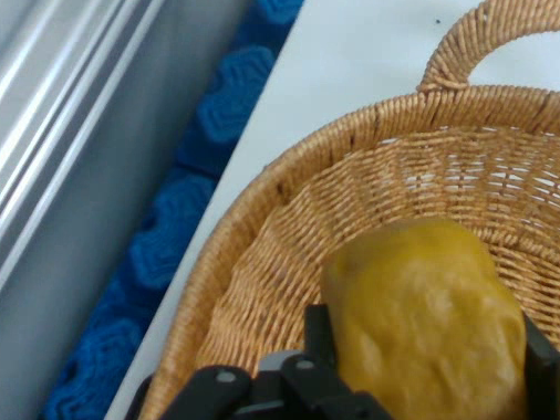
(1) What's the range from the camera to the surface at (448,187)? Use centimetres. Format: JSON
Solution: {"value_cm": 34.9}
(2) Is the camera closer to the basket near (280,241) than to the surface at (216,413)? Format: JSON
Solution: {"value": false}
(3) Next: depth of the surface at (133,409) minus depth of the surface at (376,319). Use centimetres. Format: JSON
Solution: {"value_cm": 19.3}
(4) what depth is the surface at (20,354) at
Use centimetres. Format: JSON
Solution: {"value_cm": 64.1}
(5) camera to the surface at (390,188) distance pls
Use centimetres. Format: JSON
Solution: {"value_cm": 34.6}
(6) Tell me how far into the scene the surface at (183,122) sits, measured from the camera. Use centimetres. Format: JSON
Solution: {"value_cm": 82.6}
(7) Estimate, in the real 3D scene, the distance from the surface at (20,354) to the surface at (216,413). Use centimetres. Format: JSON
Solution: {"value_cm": 57.7}
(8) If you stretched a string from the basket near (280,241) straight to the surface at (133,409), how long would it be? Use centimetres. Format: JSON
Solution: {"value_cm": 11.7}
